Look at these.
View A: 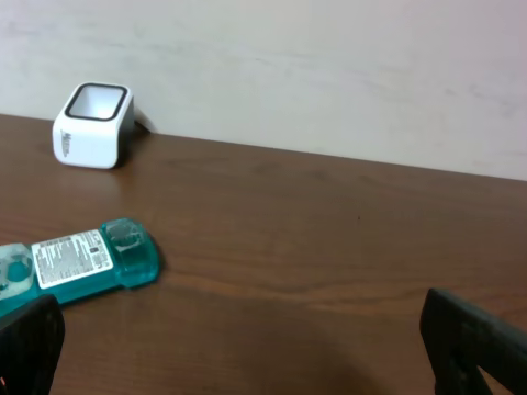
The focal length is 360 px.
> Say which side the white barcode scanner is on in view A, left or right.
Left.
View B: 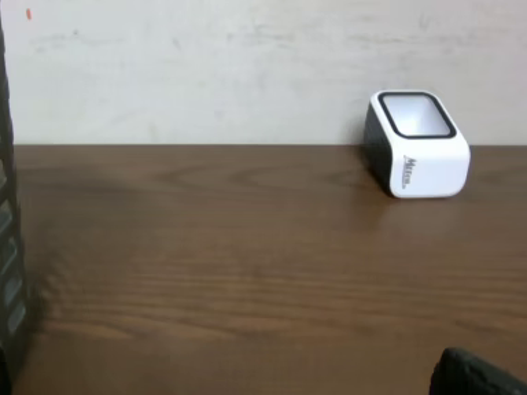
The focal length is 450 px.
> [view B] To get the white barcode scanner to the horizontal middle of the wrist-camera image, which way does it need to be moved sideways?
Left.
